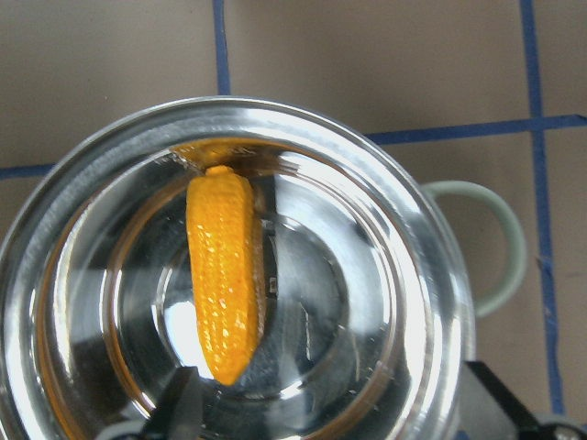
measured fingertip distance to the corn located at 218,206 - 5.0 in
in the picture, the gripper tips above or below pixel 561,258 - below
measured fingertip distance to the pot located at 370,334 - 5.0 in
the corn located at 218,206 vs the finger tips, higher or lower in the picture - higher
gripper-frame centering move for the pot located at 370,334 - right: 1.4 in; down: 1.1 in
